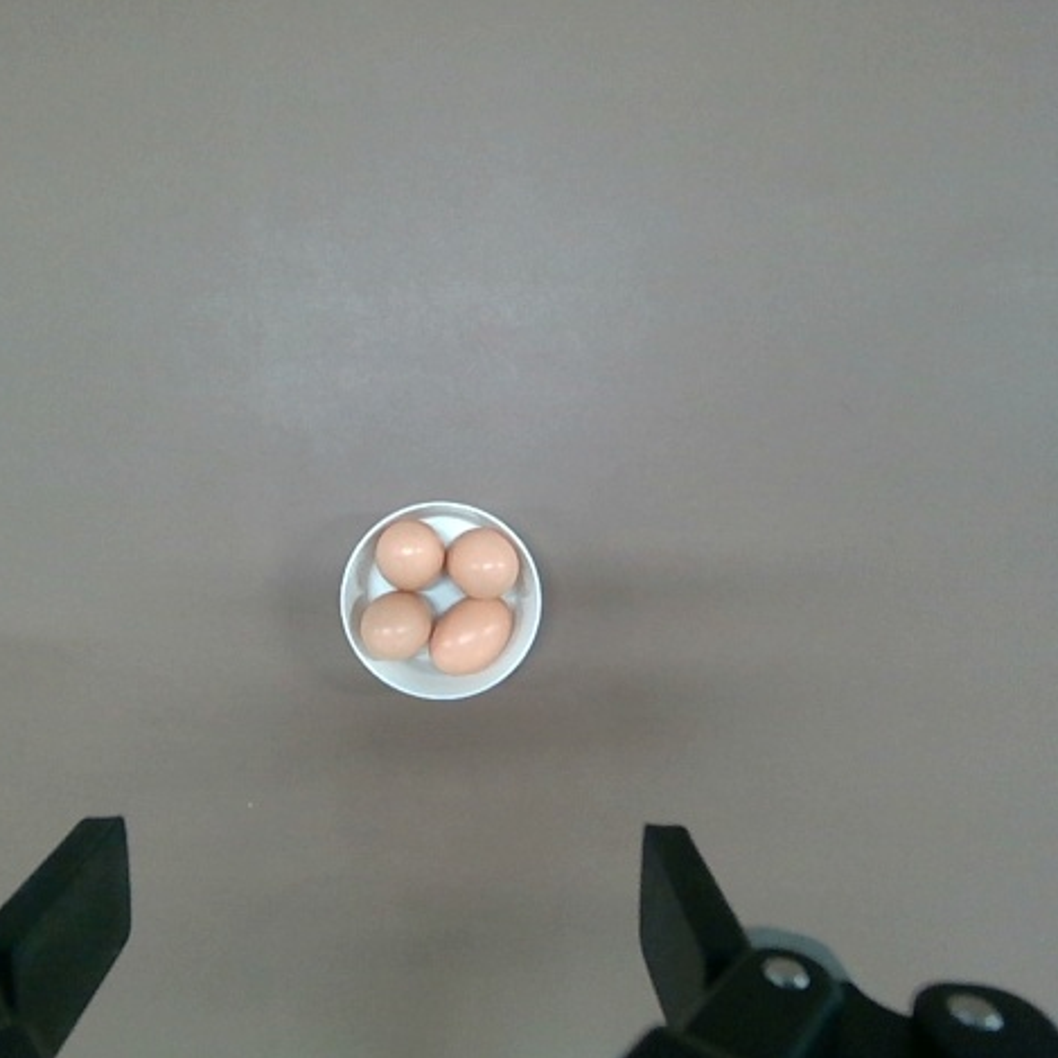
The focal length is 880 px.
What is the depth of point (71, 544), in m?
0.561
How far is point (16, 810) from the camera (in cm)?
57.8
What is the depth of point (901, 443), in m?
0.549
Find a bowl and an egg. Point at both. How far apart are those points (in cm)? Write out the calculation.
Bowl: at (416, 677), depth ~ 52.7 cm
Egg: at (472, 632), depth ~ 51.2 cm
Gap in the image plane ~ 4.4 cm
Depth gap = 52.7 - 51.2 = 1.5 cm
Distance = sqrt(gap in the image plane**2 + depth gap**2) = sqrt(4.4**2 + 1.5**2) = 4.6 cm
